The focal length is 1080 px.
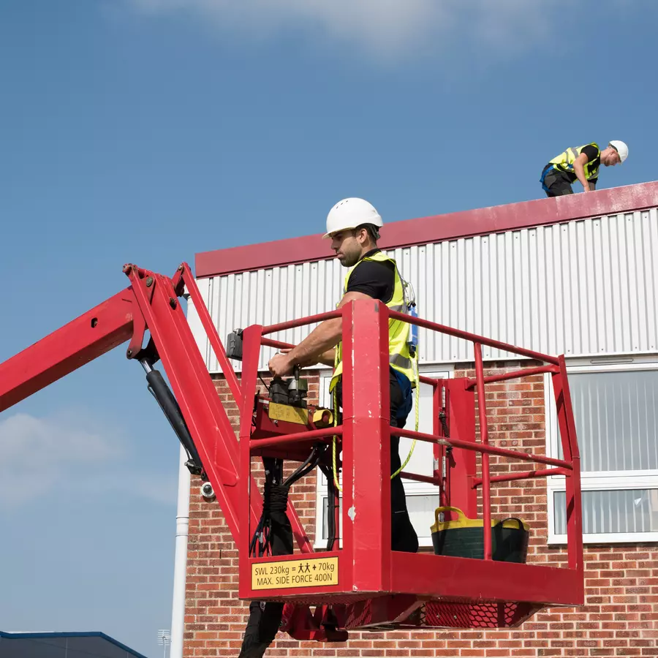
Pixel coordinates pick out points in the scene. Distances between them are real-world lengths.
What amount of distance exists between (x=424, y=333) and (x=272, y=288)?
2037 mm

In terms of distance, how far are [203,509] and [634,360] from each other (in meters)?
5.14

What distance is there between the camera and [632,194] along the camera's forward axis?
39.1 feet

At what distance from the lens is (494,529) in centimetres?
667

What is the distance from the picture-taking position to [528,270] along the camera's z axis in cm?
1221

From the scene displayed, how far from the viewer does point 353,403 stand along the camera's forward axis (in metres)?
5.86

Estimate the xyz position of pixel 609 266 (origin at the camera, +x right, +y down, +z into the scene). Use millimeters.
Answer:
(3110, -693, 11930)

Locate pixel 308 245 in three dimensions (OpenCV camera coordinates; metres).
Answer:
(-0.24, -1.01, 13.02)

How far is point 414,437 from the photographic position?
5902 mm

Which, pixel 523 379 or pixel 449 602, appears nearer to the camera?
pixel 449 602

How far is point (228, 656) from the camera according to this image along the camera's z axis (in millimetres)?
11859

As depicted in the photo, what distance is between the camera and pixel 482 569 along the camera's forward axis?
6281mm

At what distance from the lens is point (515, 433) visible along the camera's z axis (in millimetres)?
11789

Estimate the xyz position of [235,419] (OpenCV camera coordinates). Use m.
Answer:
(-1.11, 1.06, 12.66)

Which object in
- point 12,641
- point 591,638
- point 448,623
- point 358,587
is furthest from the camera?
point 12,641

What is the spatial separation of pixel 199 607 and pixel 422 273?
181 inches

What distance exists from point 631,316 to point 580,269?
0.77 meters

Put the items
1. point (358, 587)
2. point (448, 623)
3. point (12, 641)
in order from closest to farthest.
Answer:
1. point (358, 587)
2. point (448, 623)
3. point (12, 641)

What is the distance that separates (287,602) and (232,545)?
6.06m

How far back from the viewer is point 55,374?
8883mm

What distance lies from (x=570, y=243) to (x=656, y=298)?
44.1 inches

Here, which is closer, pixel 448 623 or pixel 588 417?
pixel 448 623
